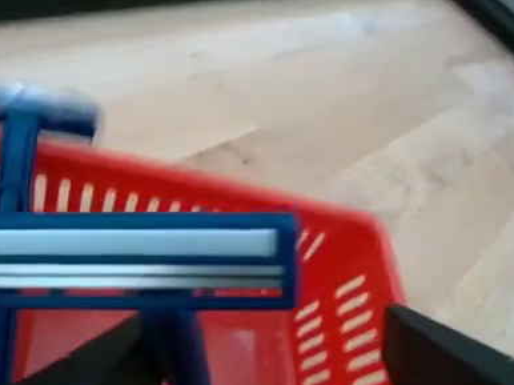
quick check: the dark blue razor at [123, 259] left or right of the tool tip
Left, as far as I can tell.
